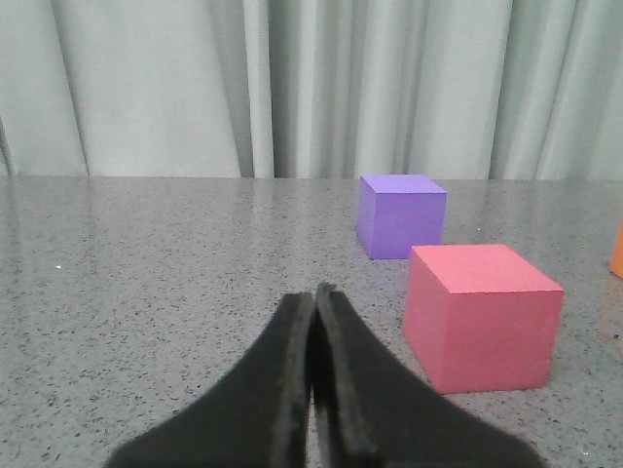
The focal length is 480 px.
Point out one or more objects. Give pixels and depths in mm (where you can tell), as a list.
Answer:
- orange cube (618, 250)
- pink-red cube (482, 314): 236 mm

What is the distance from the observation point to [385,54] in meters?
0.62

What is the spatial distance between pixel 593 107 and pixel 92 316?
68.8 cm

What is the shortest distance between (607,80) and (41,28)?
29.12 inches

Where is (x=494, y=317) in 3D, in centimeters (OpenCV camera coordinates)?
(9.0, 5.2, 23.7)

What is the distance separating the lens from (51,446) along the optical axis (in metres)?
0.21

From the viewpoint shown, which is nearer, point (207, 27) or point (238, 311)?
point (238, 311)

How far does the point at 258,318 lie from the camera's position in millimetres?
313

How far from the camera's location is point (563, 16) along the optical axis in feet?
2.02

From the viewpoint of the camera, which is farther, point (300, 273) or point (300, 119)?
point (300, 119)

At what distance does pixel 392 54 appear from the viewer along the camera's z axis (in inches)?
24.32

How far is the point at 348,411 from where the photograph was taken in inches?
2.74

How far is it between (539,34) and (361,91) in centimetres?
24.1

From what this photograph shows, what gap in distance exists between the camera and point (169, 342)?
283mm

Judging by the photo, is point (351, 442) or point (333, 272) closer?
point (351, 442)

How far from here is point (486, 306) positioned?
0.23 meters

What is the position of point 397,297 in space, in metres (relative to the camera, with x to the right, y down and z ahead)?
(0.061, 0.061, 0.344)

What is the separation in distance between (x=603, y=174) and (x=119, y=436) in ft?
2.46
